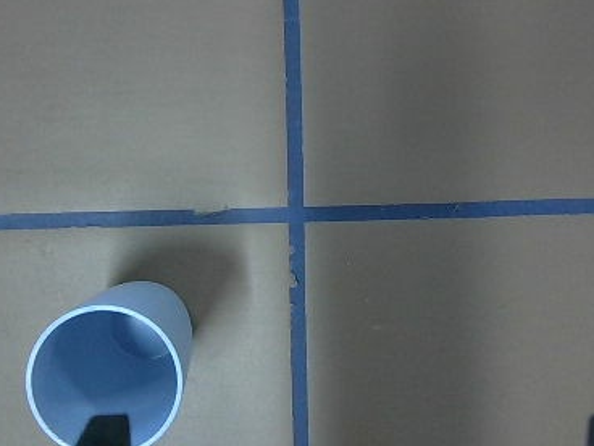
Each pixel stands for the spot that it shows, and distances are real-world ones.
Operator: Measure the straight-line distance from the spot at pixel [33, 441] to the spot at pixel [583, 112].
Robot: ~409 mm
Operator: Roughly how far is the spot at pixel [467, 429] from the spot at pixel [409, 369] in the actual scene?
Robot: It's about 55 mm.
Operator: Give me the range from the camera to the spot at pixel [179, 233].
Robot: It's about 475 mm away.
Operator: What distance separates the spot at pixel [409, 369] from the camera?
Robot: I'd estimate 489 mm.
Operator: Please tell me the depth of the spot at pixel [231, 254] as seen from the camera.
Robot: 477 mm.
